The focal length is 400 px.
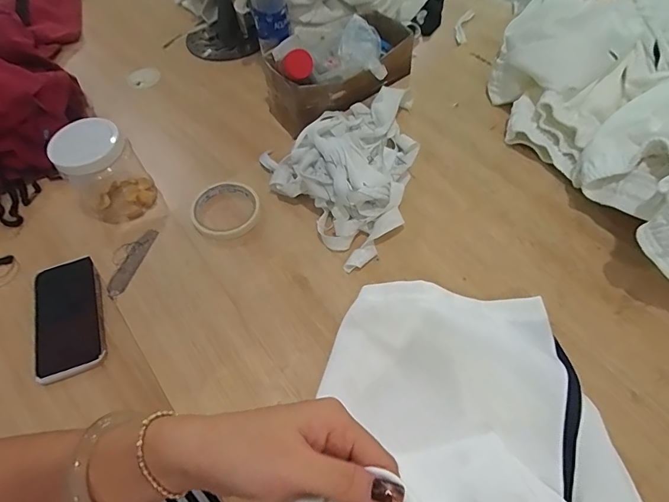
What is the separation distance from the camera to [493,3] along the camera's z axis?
0.863 metres

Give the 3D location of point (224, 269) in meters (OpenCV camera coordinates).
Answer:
(-0.137, 0.023, 0.498)

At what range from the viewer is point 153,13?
1109 mm

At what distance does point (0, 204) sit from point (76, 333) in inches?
11.89

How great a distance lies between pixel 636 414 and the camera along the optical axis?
396mm

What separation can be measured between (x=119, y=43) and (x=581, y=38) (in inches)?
45.83

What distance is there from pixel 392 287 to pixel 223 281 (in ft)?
0.673

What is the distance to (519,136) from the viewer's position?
567 mm

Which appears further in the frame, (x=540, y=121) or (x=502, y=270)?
(x=540, y=121)

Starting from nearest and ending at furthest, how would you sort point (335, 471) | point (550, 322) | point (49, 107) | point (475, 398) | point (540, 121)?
point (335, 471) → point (475, 398) → point (550, 322) → point (540, 121) → point (49, 107)

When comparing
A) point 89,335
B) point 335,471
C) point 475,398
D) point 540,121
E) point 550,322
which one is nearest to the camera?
point 335,471

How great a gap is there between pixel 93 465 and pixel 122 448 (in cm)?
2.0

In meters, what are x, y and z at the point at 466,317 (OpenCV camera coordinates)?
(0.139, 0.070, 0.423)

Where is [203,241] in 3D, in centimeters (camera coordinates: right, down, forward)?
(-17.1, -1.2, 52.5)

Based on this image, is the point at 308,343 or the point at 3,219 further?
the point at 3,219

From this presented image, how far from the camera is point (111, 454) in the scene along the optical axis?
244 mm

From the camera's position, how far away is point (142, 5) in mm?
1088

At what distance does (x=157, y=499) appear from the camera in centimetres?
25.5

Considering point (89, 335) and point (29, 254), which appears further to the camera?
point (29, 254)

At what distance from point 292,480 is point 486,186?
1.533 ft

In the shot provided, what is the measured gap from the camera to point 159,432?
239 millimetres

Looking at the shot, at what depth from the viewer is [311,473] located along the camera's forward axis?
21.0 cm

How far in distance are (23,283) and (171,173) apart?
0.265 m
